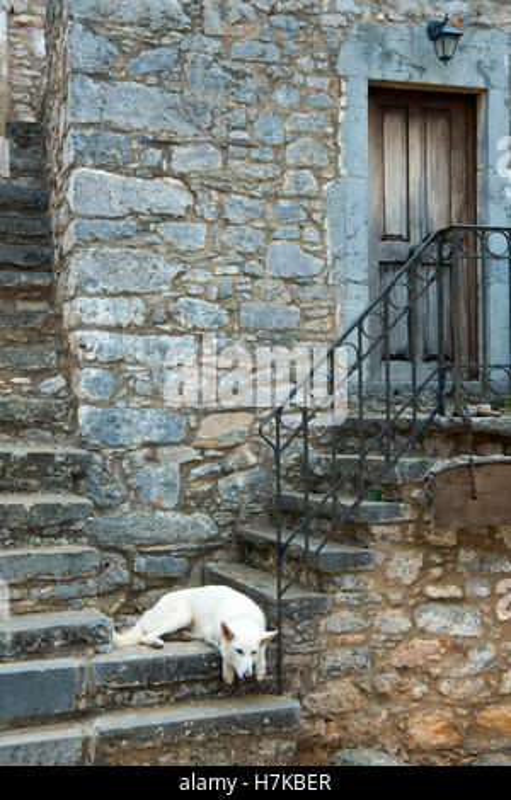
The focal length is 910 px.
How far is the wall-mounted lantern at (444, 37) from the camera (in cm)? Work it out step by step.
Opposite edges: (446, 16), (446, 63)
Real size: about 29.0 cm
Apparent size = 63 - 16 = 47 px
Distance from the camera = focal length * real size / apparent size = 910 * 29.0 / 47 = 561.5 cm
